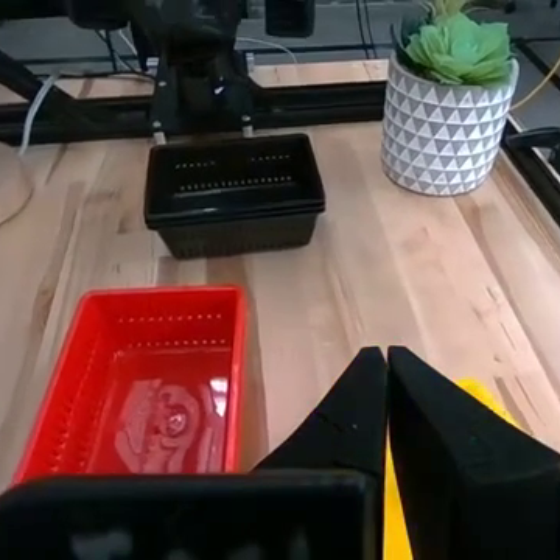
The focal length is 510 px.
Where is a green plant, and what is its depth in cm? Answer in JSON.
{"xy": [453, 49], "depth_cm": 46.3}
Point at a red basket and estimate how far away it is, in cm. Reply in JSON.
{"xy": [139, 414], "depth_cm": 35.9}
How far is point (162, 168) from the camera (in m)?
0.492
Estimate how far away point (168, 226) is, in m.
0.430
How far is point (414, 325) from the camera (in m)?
0.433
